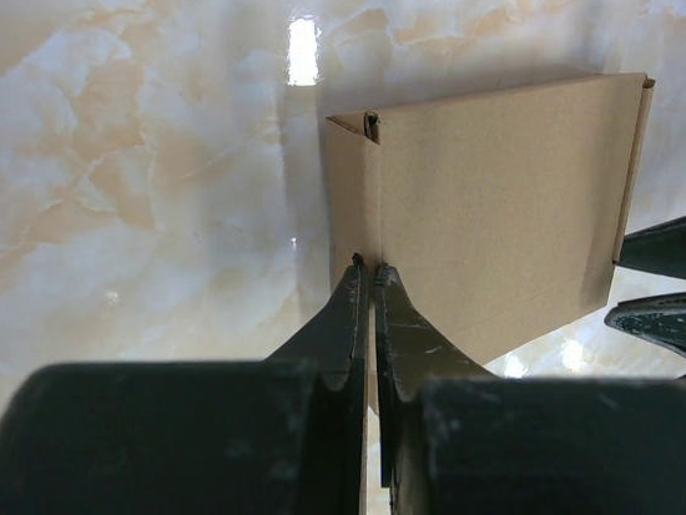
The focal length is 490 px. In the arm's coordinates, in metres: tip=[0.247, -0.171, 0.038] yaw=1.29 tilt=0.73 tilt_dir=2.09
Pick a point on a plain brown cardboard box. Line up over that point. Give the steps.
Plain brown cardboard box: at (493, 196)
Going straight down, the gripper lands at: (339, 252)
Offset right in the picture ≈ 0.046 m
Offset up in the picture ≈ 0.018 m
Picture right, in the arm's axes = (cos(yaw), sin(yaw)) = (cos(1.29), sin(1.29)) = (0.277, 0.961)
Picture up, in the arm's axes = (-sin(yaw), cos(yaw)) = (-0.961, 0.277)
Move = offset right × picture right + offset up × picture up = 0.046 × (0.277, 0.961) + 0.018 × (-0.961, 0.277) = (-0.005, 0.049) m
New position = tip + move = (0.247, -0.171) + (-0.005, 0.049) = (0.242, -0.122) m
Length of the move = √((-0.005)² + 0.049²) = 0.049 m
Lined up to begin with (within 0.02 m)? 0.049 ≥ 0.02, so no
